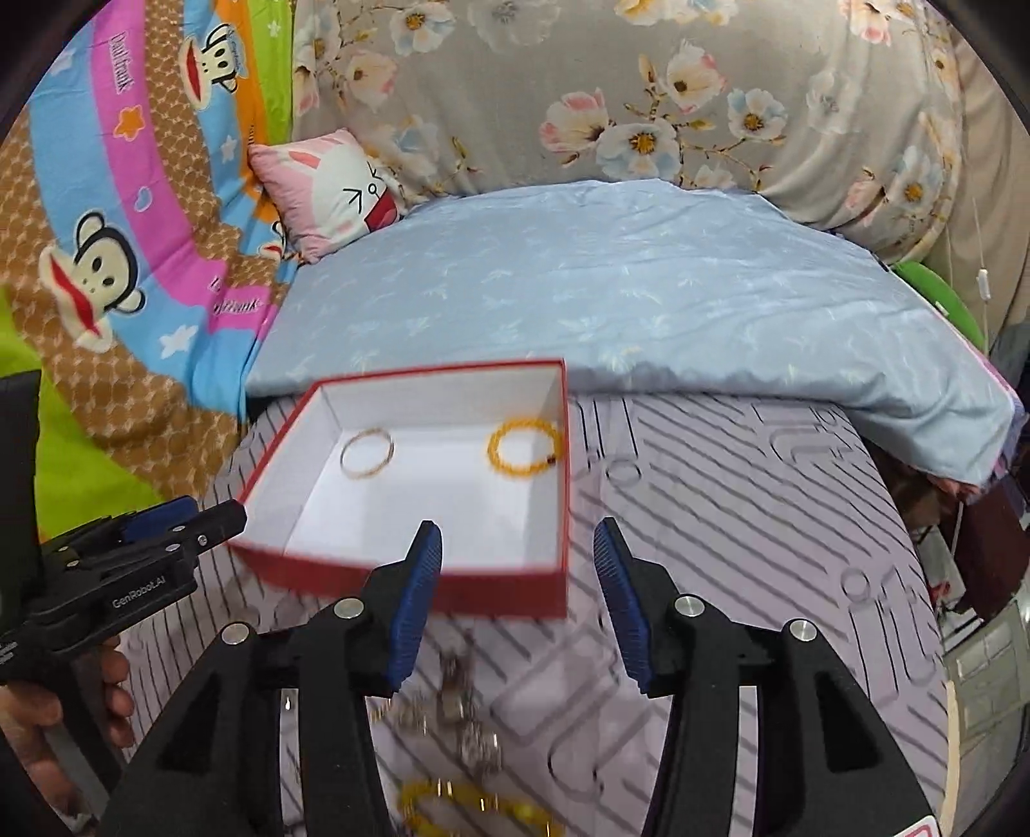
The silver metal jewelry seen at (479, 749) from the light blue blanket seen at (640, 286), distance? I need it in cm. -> 49.6
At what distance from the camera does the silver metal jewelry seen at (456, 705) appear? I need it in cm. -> 18.2
